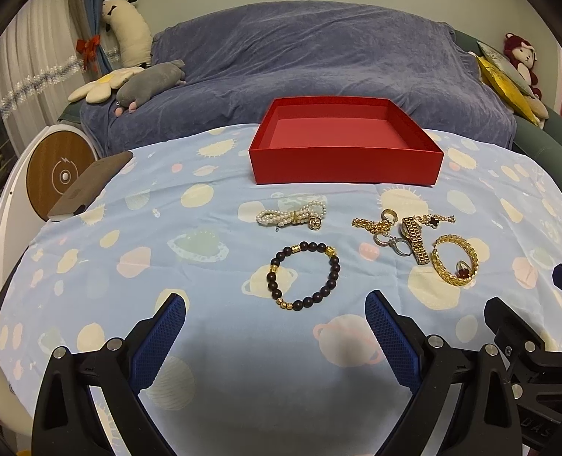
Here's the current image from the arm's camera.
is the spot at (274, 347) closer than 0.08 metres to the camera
nope
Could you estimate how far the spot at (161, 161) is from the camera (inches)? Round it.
14
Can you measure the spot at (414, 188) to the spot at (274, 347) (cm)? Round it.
24
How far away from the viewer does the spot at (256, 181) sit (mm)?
281
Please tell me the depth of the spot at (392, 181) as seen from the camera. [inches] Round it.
10
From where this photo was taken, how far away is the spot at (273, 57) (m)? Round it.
0.93
